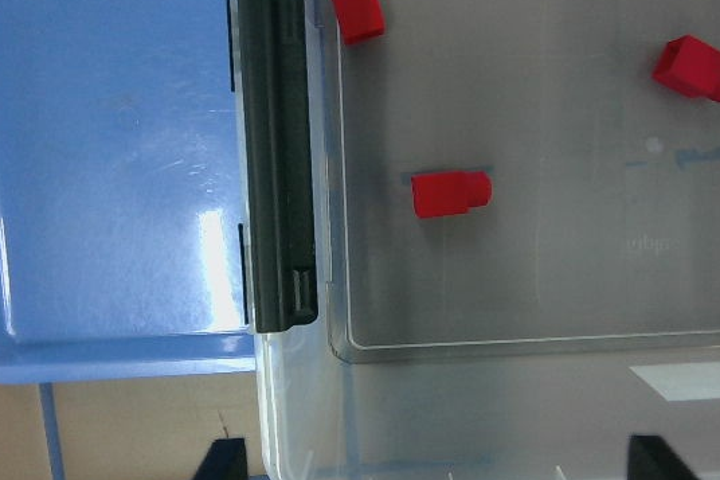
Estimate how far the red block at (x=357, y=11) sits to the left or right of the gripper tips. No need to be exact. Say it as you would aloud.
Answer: left: four centimetres
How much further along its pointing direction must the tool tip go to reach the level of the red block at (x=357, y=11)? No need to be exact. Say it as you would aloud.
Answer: thirty centimetres
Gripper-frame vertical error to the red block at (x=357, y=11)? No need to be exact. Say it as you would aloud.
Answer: up: seventeen centimetres
